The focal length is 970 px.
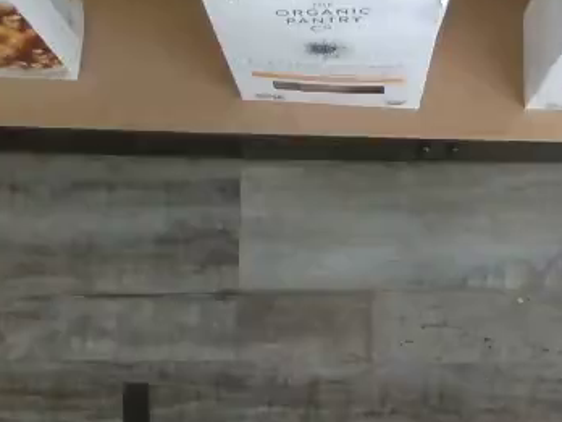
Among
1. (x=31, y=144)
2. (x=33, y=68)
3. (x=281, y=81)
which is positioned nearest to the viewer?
(x=281, y=81)

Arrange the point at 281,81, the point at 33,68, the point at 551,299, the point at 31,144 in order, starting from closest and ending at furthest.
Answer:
1. the point at 281,81
2. the point at 33,68
3. the point at 551,299
4. the point at 31,144

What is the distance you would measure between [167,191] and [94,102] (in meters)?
0.093

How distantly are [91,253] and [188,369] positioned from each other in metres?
0.112

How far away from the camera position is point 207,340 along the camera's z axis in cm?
70.4

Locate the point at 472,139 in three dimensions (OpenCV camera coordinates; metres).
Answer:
(0.128, -0.048, 0.648)

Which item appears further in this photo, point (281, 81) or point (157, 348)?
point (157, 348)

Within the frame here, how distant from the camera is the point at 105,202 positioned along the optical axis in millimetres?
730

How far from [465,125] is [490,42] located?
0.193ft

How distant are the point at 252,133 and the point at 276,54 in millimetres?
106

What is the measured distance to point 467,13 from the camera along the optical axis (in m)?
0.661

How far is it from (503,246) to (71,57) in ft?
1.069

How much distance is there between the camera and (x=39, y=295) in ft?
2.364

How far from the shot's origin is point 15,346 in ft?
2.344

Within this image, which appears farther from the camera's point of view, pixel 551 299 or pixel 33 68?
pixel 551 299

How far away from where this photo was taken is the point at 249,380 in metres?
0.697

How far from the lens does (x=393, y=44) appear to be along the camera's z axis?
0.535 m

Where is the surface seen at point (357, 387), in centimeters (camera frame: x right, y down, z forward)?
(5.5, 12.6, 69.0)

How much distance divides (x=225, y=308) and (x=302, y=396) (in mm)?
86

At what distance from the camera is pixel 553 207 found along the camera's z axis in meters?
0.703

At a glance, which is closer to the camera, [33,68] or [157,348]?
[33,68]

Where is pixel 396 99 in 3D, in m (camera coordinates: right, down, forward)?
(0.075, -0.072, 0.630)

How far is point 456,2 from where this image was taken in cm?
66.4
